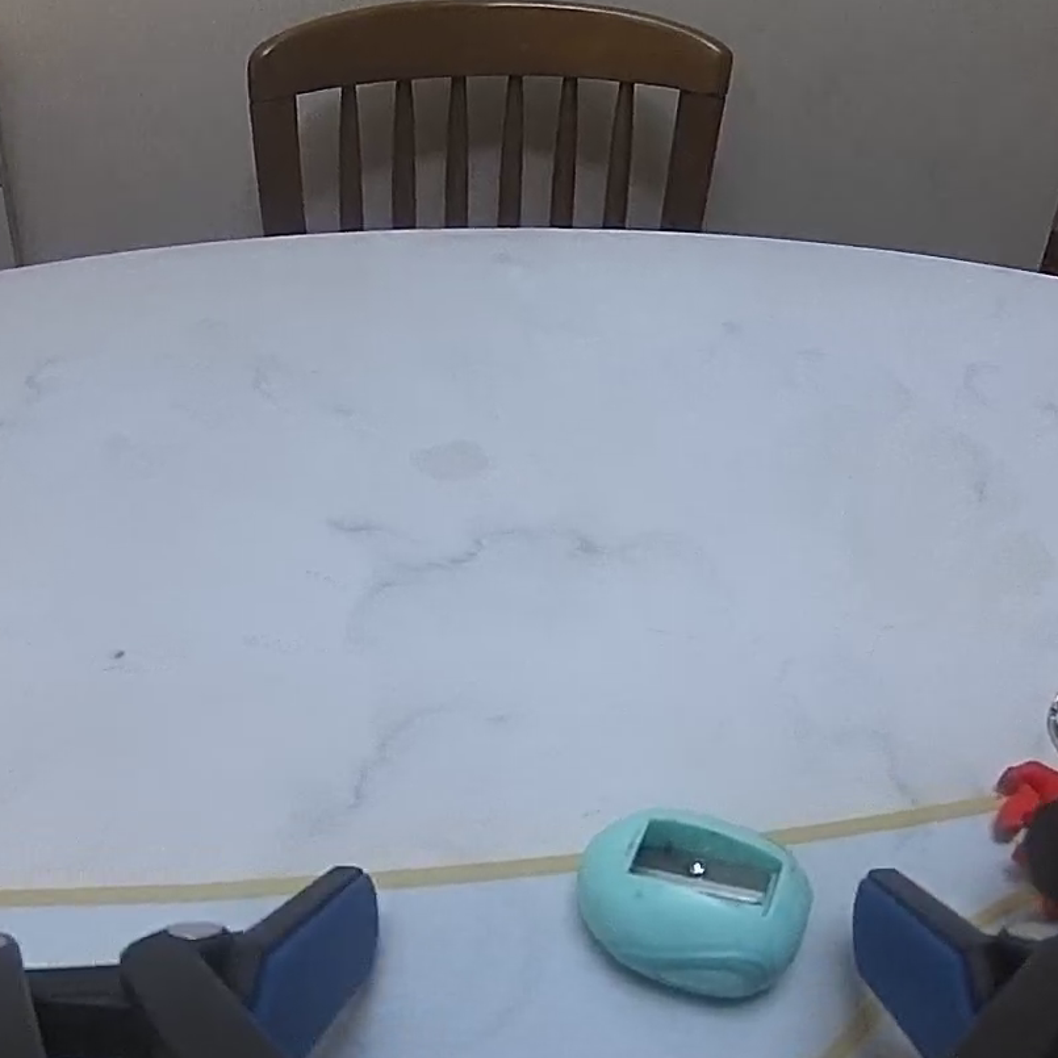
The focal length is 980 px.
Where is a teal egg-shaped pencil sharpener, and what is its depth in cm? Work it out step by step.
Pixel: (693, 904)
Edge pixels: (579, 867), (801, 941)
Size in the image = √((801 − 579)² + (941 − 867)²) = 234 px
True size ≈ 3.9 cm
Depth = focal length × true size / size in the image = 980 × 3.9 / 234 = 16.3 cm
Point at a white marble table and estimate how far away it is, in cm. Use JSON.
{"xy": [447, 497], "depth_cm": 25.3}
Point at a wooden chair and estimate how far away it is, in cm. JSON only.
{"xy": [490, 41], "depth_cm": 77.8}
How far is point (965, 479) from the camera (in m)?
0.29
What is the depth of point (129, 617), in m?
0.21
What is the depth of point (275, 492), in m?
0.25
